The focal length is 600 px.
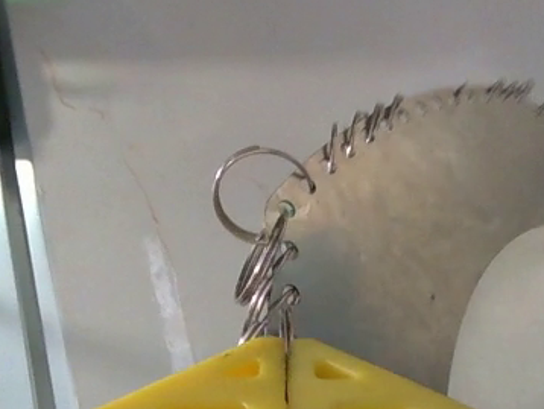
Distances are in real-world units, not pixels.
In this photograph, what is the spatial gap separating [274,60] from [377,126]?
0.15 m

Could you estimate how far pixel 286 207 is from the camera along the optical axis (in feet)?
0.44

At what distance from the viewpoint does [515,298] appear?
0.22 metres

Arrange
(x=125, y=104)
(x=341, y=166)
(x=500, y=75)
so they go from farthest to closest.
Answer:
(x=125, y=104)
(x=500, y=75)
(x=341, y=166)

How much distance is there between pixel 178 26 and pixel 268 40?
50 mm

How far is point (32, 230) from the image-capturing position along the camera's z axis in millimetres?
287

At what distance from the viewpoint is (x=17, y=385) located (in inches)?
10.40

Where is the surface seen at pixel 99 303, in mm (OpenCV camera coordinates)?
(-75, 43, 266)

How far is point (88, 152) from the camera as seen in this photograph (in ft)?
0.96

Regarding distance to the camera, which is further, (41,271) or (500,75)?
(41,271)

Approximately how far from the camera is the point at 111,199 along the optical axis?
0.919 ft

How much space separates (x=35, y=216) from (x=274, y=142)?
121mm

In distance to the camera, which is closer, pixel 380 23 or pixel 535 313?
pixel 535 313

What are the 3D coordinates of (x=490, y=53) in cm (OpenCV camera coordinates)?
(9.4, -6.5, 25.2)

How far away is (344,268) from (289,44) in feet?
0.56

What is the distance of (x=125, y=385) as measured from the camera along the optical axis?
0.828ft

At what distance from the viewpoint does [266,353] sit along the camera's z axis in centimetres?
8.7

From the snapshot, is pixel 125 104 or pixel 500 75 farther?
pixel 125 104

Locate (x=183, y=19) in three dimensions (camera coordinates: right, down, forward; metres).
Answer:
(-0.046, -0.095, 0.301)

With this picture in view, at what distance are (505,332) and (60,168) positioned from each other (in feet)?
0.70

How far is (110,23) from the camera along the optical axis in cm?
31.2

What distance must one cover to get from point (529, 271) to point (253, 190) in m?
0.12

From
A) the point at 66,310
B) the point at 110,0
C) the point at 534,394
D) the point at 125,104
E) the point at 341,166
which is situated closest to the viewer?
the point at 341,166
